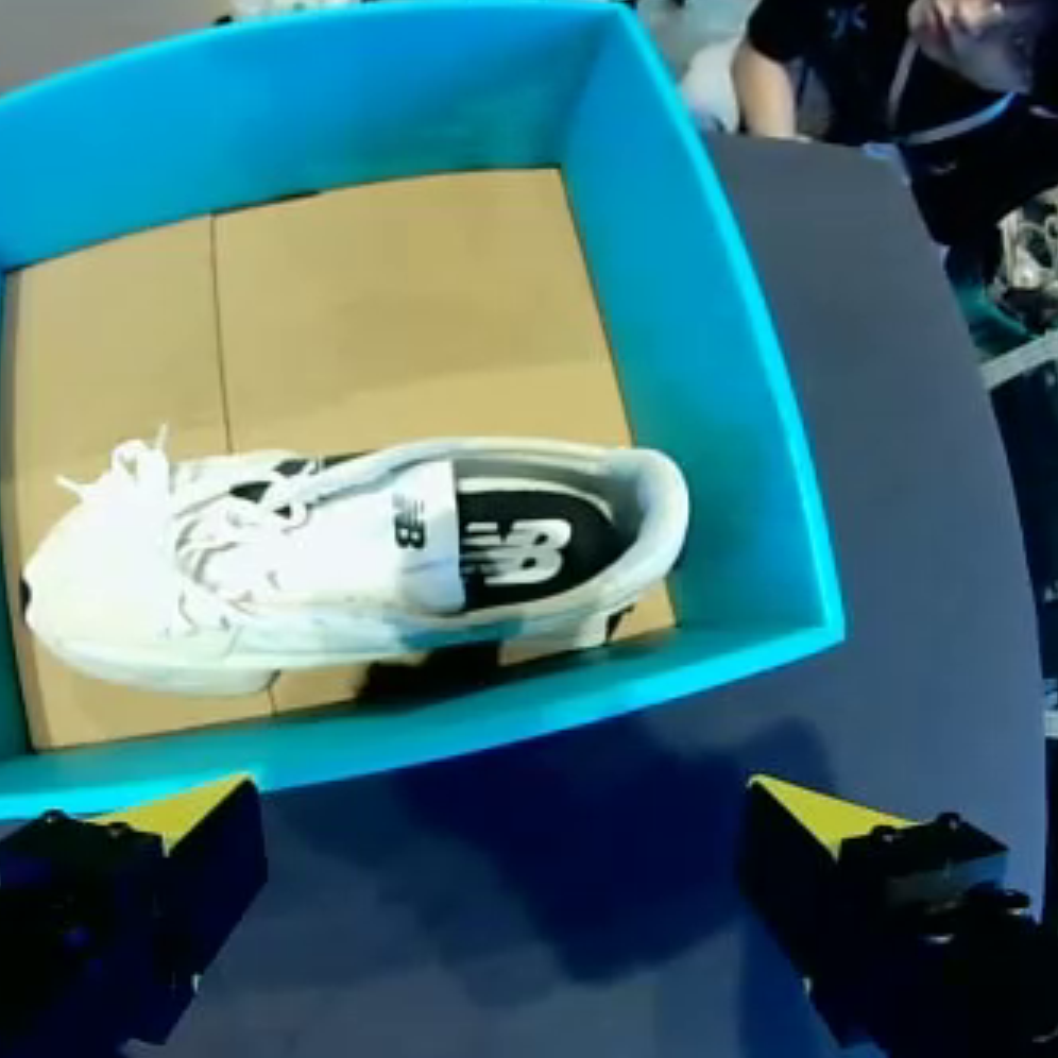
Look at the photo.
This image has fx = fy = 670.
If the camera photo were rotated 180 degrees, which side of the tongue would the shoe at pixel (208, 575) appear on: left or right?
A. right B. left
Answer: A. right
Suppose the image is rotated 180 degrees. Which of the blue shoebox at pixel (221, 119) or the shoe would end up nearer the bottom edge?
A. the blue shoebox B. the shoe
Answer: A. the blue shoebox
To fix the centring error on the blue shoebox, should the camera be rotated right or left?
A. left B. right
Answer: A. left
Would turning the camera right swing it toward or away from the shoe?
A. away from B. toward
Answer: A. away from
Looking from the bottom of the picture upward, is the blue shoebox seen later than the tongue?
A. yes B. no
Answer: A. yes
